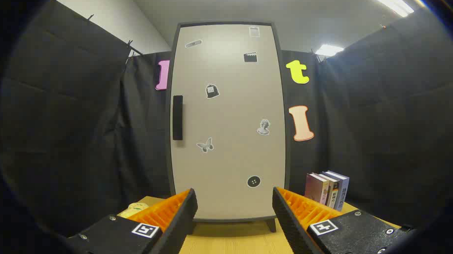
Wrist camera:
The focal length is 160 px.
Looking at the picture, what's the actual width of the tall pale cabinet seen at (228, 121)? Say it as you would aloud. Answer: Thirty-two centimetres.
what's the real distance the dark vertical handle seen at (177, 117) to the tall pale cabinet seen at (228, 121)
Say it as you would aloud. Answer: Fourteen centimetres.
